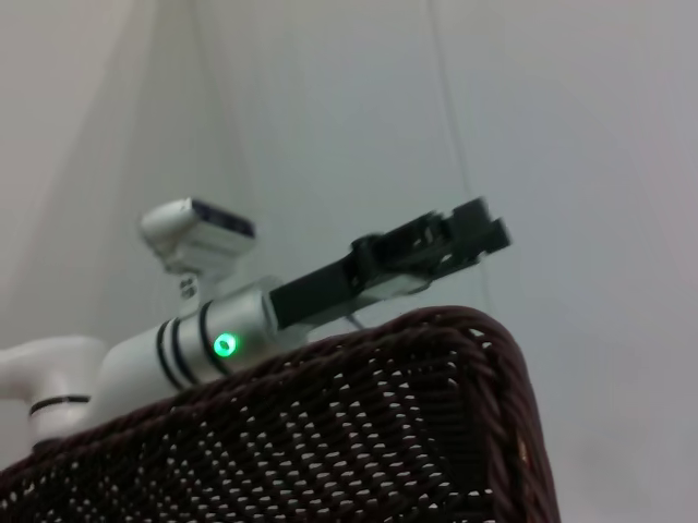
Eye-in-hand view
Prompt: Depth estimate for the point at (600, 371), please.
Response: 62.4 centimeters

Prompt: Estimate depth: the point at (469, 168).
Response: 70.7 centimeters

Prompt: Could you estimate how far the point at (143, 22) is from the camera?
Response: 102.5 centimeters

Prompt: The point at (26, 327) nearer to the lens than the point at (531, 313)?
Response: no

Prompt: Can you tell how far the point at (149, 57) is from the camera?
Response: 102.3 centimeters

Prompt: I'd like the distance from the camera to the point at (14, 77).
Response: 100.2 centimeters

Prompt: How far is it from the point at (143, 22) over to the point at (600, 371)?
Response: 83.2 centimeters

Prompt: Distance of the point at (14, 77) relative to the point at (531, 313)?
Response: 83.5 centimeters

